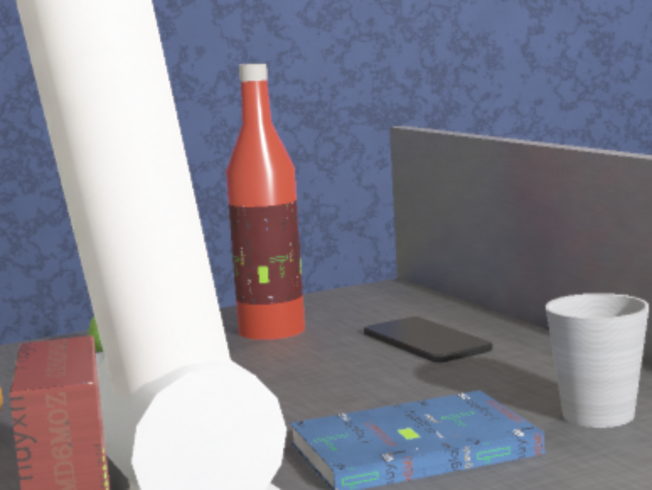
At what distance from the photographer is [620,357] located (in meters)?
0.964

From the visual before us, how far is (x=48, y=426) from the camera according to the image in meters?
0.558

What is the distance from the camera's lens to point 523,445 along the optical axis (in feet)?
3.037

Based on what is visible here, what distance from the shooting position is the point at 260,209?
1.298m

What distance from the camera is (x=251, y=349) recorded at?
1.290 metres

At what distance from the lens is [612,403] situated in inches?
38.41

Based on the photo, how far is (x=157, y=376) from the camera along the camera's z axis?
730mm

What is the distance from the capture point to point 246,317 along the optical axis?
52.37 inches

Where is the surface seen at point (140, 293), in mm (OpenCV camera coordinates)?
(-111, 29, 717)

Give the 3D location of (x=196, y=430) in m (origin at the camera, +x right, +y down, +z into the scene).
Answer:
(-0.079, 0.113, 0.724)
